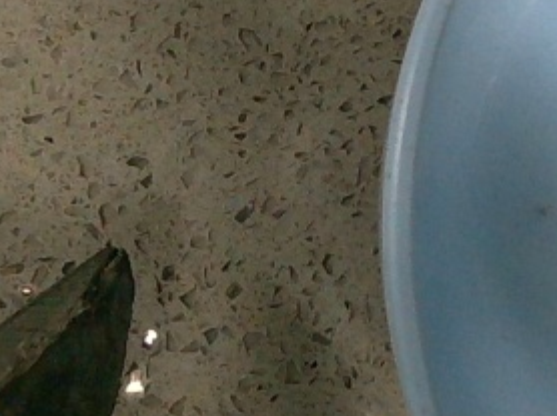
(1) Give me the range from the camera to the surface at (273, 107). Use millimetres. Just the number.
Solution: 136
(2) Looking at this photo, what's the depth of the surface at (545, 15) in millimetres? Just the number.
Solution: 126
(3) How far away from the viewer does the surface at (63, 21) sit in millimetres? Just the number.
Solution: 132
(4) depth of the surface at (347, 253)
Use millimetres. Just the number.
Solution: 136
